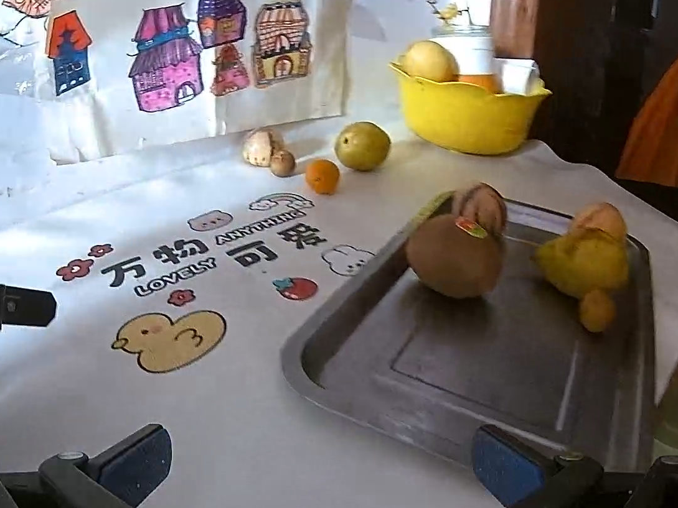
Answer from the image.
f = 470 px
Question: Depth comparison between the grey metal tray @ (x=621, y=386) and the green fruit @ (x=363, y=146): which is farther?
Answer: The green fruit

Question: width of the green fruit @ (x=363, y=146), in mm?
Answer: Around 55 millimeters

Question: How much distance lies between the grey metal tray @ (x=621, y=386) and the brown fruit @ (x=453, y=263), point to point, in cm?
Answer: Around 13.1 centimeters

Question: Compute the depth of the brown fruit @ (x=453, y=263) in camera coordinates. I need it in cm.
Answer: Around 28.4 centimeters

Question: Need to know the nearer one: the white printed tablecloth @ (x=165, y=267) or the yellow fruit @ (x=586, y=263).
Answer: The yellow fruit

